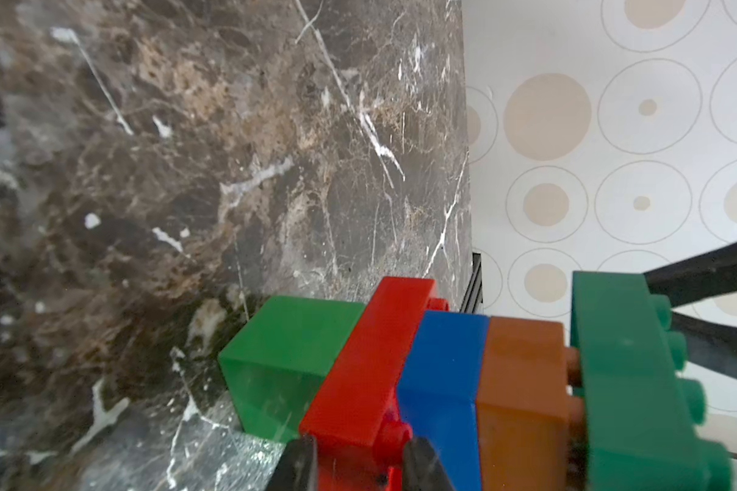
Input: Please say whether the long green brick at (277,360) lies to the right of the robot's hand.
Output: No.
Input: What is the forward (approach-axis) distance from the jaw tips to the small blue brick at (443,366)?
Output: 1.7 centimetres.
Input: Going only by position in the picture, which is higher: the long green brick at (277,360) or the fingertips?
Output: The long green brick at (277,360).
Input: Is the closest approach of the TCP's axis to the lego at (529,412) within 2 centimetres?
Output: No.
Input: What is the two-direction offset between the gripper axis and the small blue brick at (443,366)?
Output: Right 2.3 centimetres; up 1.0 centimetres.
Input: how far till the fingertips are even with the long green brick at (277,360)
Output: 3.0 centimetres.
